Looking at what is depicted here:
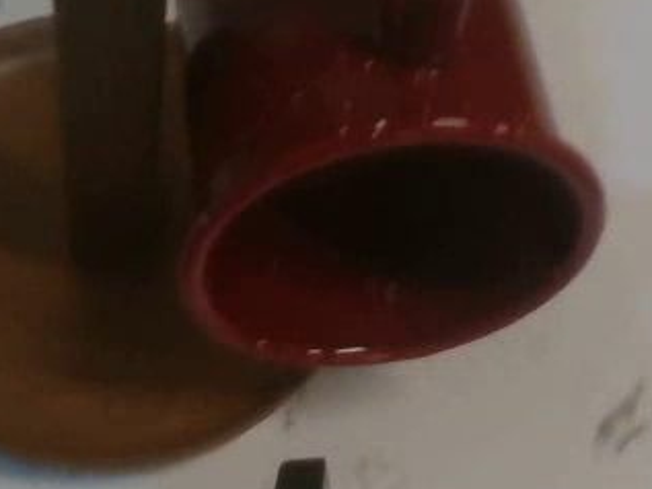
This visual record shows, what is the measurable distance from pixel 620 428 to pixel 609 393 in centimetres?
1.1

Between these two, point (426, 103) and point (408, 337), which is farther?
point (408, 337)

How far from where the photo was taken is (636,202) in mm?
414

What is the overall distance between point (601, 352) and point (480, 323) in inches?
3.60

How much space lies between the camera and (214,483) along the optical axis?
354 mm

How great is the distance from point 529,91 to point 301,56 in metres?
0.05

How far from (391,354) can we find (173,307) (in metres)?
0.08

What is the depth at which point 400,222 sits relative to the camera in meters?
0.33

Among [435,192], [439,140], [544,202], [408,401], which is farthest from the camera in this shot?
[408,401]

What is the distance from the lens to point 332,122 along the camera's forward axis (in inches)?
9.75

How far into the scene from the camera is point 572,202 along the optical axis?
271mm

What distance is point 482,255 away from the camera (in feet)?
1.04

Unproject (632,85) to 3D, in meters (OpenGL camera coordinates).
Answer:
(0.107, 0.056, -0.434)

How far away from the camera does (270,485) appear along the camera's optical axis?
0.36 meters

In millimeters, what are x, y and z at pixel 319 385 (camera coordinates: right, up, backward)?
(-2, -42, -372)

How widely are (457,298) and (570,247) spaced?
0.140 feet

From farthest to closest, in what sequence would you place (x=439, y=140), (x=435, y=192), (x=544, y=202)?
(x=435, y=192), (x=544, y=202), (x=439, y=140)

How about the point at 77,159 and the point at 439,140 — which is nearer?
the point at 439,140

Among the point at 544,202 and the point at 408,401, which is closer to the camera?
the point at 544,202

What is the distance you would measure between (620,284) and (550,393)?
0.153 feet

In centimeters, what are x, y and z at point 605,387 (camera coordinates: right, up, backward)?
(8.7, -4.5, -38.4)

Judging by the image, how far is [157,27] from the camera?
10.22 inches

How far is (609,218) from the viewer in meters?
0.41
